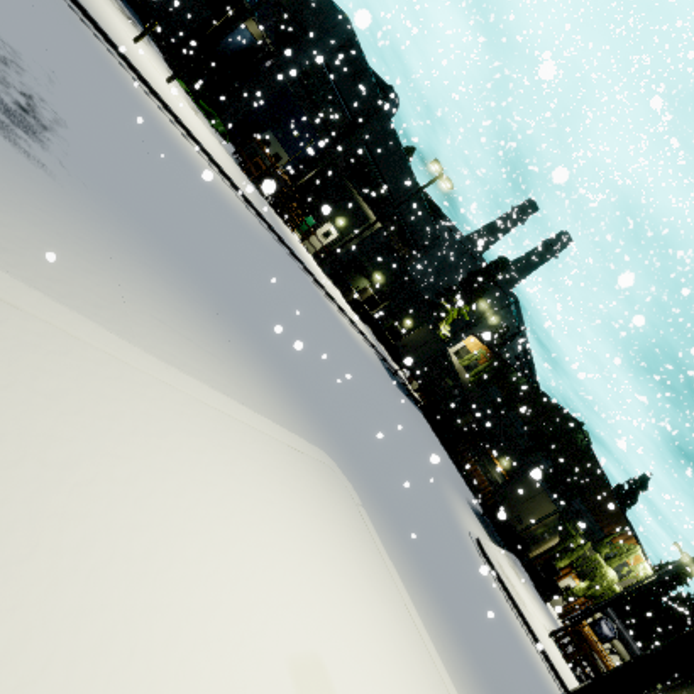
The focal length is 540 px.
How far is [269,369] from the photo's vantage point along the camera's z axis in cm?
1126

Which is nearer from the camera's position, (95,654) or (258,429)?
(95,654)

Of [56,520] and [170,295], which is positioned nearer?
[56,520]

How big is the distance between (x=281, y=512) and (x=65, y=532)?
357 centimetres

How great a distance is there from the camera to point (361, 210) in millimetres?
37374

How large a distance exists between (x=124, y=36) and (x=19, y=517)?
22.1 m

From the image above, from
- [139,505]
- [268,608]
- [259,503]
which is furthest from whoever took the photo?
[259,503]

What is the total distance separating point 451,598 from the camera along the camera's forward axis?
13444 mm

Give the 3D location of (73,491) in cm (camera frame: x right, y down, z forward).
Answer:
(-193, 102, 367)

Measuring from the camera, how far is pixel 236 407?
7.36m

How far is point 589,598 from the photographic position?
4116cm

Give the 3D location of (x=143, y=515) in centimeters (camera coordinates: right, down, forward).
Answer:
(-164, 135, 420)

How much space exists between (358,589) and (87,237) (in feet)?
19.8

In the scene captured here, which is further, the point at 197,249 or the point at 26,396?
the point at 197,249

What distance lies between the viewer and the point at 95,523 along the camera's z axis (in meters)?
3.68

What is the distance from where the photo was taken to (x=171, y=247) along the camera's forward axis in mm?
10276

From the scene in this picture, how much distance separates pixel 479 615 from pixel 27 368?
49.0 ft

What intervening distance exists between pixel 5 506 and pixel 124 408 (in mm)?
1834

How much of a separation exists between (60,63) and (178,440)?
9.87m

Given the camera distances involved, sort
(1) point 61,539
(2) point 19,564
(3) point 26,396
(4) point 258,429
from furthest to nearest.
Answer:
(4) point 258,429 → (3) point 26,396 → (1) point 61,539 → (2) point 19,564

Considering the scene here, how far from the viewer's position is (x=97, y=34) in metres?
16.5

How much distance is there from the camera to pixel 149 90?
1875cm

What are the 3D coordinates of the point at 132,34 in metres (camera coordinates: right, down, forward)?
(-9.65, -13.94, 24.08)
